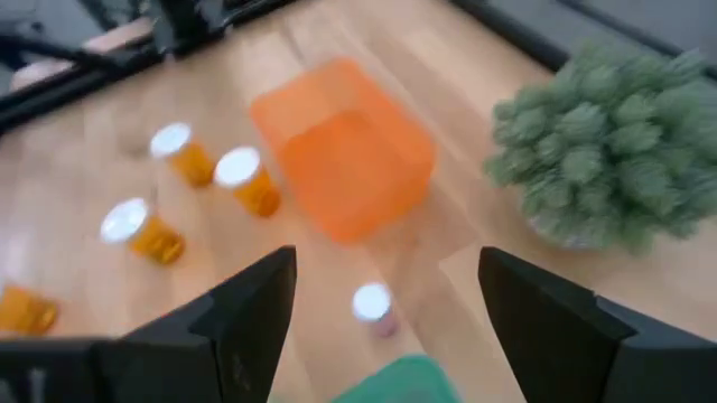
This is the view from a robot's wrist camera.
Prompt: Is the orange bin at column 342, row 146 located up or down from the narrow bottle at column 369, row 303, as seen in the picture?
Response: up

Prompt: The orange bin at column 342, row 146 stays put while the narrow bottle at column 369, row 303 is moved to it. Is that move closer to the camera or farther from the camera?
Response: farther

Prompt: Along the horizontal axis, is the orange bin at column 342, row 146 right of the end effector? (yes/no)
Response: no

